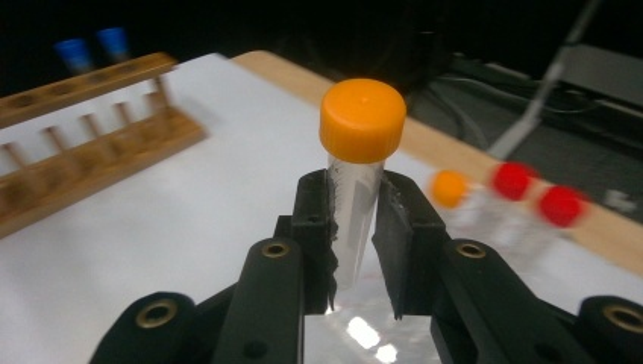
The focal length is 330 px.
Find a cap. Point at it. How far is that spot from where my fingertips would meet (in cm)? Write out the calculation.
Where the fingertips would meet: at (347, 200), depth: about 11.2 cm
Cap: at (449, 185), depth: about 17.6 cm
Ahead = object depth - fingertip depth = 17.6 - 11.2 = 6.4 cm
Right of the fingertips: about 6.0 cm
Down from the fingertips: about -0.4 cm
Total distance = sqrt(ahead^2 + right^2 + down^2) = sqrt(6.4^2 + 6.0^2 + (-0.4)^2) = 8.8 cm
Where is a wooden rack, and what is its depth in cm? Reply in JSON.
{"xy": [52, 182], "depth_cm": 31.5}
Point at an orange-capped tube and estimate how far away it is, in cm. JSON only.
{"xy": [363, 116], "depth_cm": 6.3}
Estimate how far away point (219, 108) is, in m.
0.44
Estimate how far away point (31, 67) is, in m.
0.77
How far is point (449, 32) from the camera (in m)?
1.54
